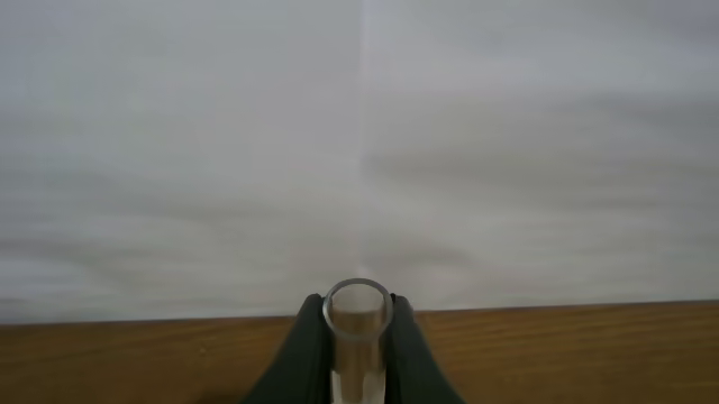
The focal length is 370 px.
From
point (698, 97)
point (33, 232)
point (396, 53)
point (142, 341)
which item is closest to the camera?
point (396, 53)

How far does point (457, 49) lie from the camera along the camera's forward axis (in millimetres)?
251

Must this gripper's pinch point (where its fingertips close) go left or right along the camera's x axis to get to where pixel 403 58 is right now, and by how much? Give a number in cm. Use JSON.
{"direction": "right", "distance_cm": 3.1}

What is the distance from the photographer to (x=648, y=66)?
0.858ft

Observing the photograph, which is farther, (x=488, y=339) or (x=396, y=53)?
(x=488, y=339)

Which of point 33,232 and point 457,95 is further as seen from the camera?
point 33,232

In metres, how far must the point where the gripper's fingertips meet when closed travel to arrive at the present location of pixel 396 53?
0.205

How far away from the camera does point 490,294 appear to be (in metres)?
0.387

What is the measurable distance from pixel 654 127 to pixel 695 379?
0.227 metres

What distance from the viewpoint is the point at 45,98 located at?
0.258m

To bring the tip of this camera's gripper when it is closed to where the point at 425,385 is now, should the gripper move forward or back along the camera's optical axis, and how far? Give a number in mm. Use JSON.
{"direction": "back", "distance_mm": 44}

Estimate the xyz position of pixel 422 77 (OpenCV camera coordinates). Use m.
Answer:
(0.046, -0.091, 0.261)

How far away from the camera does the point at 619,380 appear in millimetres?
322

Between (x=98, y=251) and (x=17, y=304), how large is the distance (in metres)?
0.128

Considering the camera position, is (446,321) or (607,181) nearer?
(607,181)

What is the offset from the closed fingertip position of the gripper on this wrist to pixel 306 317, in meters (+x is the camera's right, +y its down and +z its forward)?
(-0.011, -0.006, -0.020)

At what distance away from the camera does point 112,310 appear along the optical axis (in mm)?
385

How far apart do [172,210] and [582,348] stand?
398mm

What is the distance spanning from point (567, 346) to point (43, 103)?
48.3 cm

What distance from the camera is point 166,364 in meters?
0.341

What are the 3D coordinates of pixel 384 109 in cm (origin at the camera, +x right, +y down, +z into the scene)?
(2.0, -7.1, 27.2)

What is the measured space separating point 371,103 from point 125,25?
168 millimetres

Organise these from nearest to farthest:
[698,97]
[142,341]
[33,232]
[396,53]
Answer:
[396,53] → [698,97] → [33,232] → [142,341]

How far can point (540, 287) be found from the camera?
15.04 inches

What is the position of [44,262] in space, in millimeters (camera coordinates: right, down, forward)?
(-296, 53, 344)

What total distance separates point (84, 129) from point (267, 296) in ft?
0.708

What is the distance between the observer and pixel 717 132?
29.3 cm
